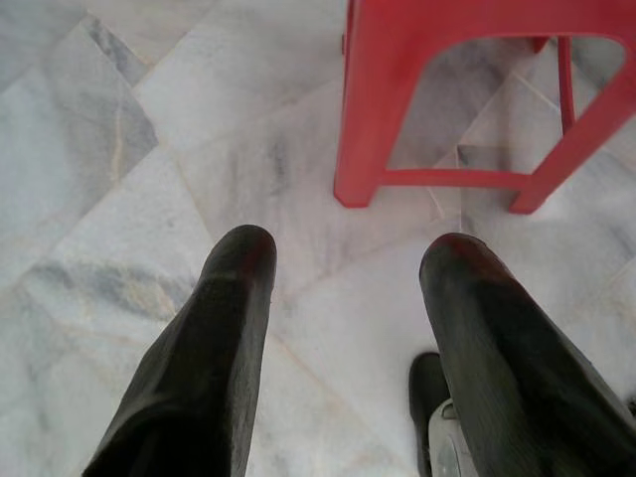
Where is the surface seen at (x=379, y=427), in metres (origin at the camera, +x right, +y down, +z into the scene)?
(0.089, 0.292, 0.625)

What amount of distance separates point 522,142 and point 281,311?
0.497 m

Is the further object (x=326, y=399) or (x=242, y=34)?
(x=242, y=34)

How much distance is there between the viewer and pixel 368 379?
640 mm

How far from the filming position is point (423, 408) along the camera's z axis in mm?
584

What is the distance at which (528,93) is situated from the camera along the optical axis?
70.4 centimetres

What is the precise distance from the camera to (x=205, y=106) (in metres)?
0.765

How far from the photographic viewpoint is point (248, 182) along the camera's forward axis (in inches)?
28.49

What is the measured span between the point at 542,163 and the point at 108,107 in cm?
76.7

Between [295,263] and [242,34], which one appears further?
[242,34]

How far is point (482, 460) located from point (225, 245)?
0.221ft

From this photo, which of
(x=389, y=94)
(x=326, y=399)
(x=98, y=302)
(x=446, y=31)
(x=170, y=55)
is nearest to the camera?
(x=446, y=31)

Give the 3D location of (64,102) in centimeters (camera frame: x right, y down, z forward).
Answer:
(-51.6, -27.4, 80.8)

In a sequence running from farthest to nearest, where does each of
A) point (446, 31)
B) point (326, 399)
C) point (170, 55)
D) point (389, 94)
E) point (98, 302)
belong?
1. point (170, 55)
2. point (98, 302)
3. point (326, 399)
4. point (389, 94)
5. point (446, 31)

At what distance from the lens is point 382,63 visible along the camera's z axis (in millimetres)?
329

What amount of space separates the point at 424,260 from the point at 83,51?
38.15 inches

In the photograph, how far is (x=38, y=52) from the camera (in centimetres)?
84.3

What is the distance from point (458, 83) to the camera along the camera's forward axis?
0.717 m

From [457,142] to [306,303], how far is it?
377 mm

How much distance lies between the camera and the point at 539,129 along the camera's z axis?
69.3 cm

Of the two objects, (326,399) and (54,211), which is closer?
(326,399)

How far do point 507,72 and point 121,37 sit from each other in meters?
0.753

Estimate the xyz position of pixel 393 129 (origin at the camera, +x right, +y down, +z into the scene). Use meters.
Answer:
(0.079, -0.121, 0.448)
